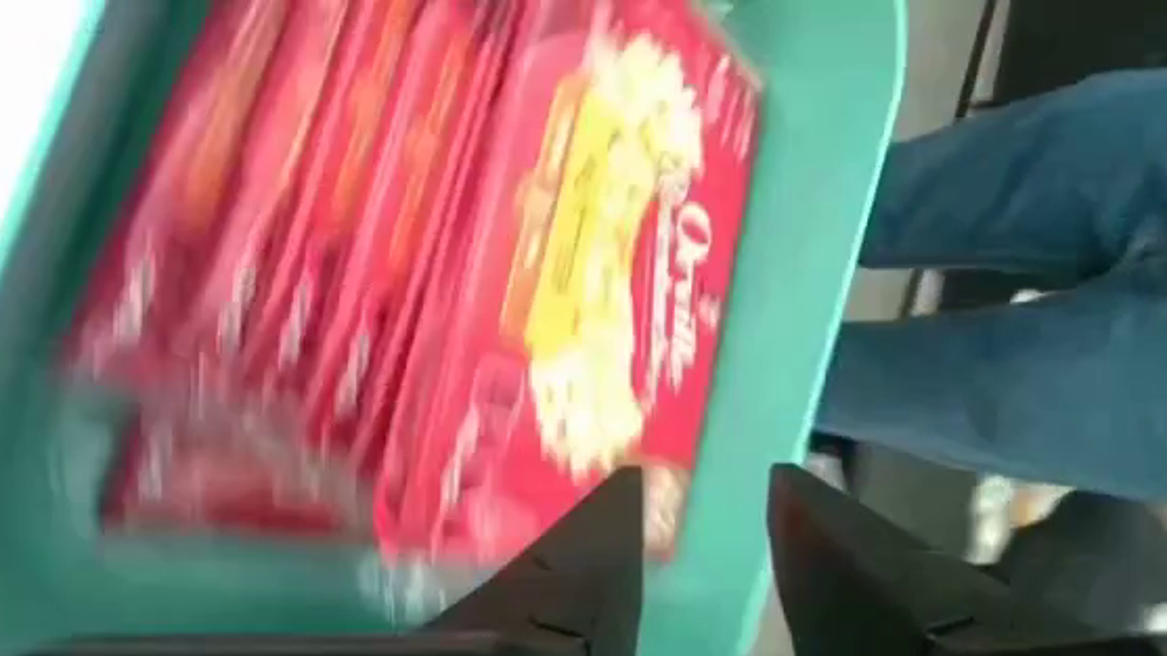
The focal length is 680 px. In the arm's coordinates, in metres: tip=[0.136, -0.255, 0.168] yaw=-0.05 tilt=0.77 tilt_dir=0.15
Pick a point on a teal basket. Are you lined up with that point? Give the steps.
Teal basket: pixel (61, 587)
Spot straight below the gripper: (490, 422)
Error right in the image ≈ -0.079 m
Error up in the image ≈ -0.050 m
Image right, in the arm's axes = (cos(yaw), sin(yaw)) = (cos(-0.05), sin(-0.05)) = (0.999, -0.050)
Image up, in the arm's axes = (-sin(yaw), cos(yaw)) = (0.050, 0.999)
Move = error right * image right + error up * image up = -0.079 * (0.999, -0.050) + (-0.050) * (0.050, 0.999) = (-0.081, -0.046) m
New position = tip + move = (0.136, -0.255) + (-0.081, -0.046) = (0.055, -0.301) m
Length of the move = sqrt((-0.081)^2 + (-0.046)^2) = 0.093 m
Lined up (within 0.02 m)? 0.093 >= 0.02, so no
